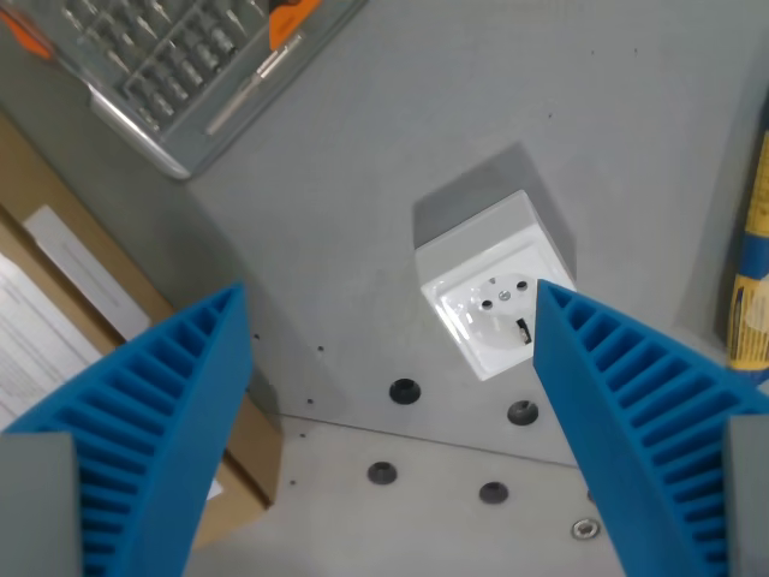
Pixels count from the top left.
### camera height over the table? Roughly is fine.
Roughly 0.35 metres.

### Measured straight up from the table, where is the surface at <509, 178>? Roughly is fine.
Roughly 0.00 metres.

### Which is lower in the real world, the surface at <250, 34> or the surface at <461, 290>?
The surface at <250, 34>.

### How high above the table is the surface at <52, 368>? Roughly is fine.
Roughly 0.06 metres.

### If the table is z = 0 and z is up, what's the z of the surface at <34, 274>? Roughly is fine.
Roughly 0.06 metres.

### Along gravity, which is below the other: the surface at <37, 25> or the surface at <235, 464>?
The surface at <37, 25>.

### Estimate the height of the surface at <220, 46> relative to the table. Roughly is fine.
Roughly 0.02 metres.

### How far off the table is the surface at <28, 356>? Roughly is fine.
Roughly 0.06 metres.

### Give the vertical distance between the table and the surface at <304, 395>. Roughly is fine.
Roughly 0.00 metres.

